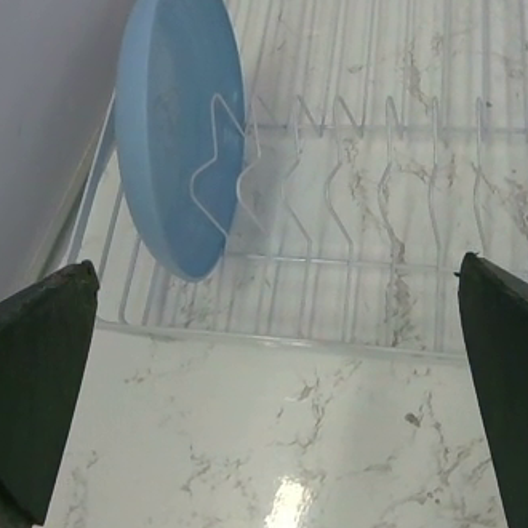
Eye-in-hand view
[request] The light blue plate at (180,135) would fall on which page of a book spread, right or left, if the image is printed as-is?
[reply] left
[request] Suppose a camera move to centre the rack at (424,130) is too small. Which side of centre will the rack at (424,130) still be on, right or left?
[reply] right
